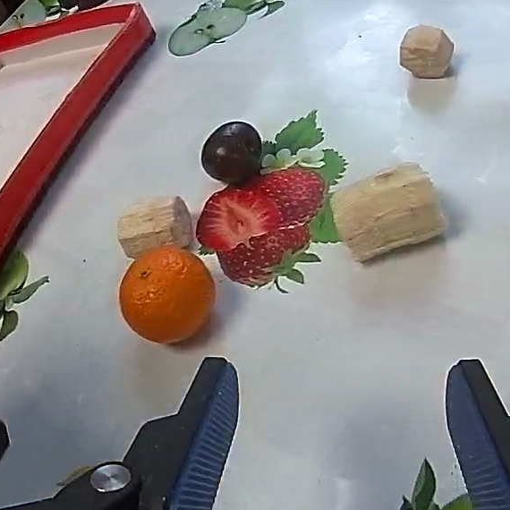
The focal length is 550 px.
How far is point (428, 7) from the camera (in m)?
0.30
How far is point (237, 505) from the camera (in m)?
0.16
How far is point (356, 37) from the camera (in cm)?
30.0
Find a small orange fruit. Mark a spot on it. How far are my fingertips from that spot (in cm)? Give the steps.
Where the fingertips would meet: pixel (342, 382), depth ≈ 12.9 cm
Small orange fruit: pixel (167, 286), depth ≈ 18.4 cm
Ahead = object depth − fingertip depth = 18.4 − 12.9 = 5.5 cm
Right of the fingertips ≈ -6.0 cm
Down from the fingertips ≈ -1.7 cm
Straight-line distance = √(ahead² + right² + down²) = √(5.5² + (-6.0)² + (-1.7)²) = 8.3 cm
